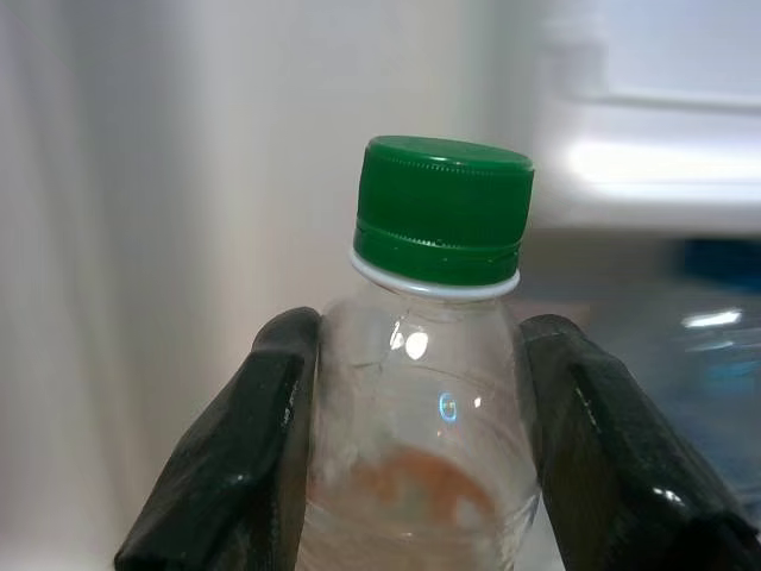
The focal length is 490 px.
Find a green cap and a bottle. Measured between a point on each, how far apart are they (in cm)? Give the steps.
Green cap: pixel (442, 211), depth ≈ 6.8 cm
Bottle: pixel (421, 482), depth ≈ 8.6 cm
Offset in the image plane ≈ 4.6 cm
Depth offset = 8.6 - 6.8 = 1.8 cm
Distance = √(offset in the image plane² + depth offset²) = √(4.6² + 1.8²) = 4.9 cm
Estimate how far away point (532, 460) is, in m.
0.086
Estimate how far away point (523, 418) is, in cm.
8.5
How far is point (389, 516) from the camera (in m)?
0.088
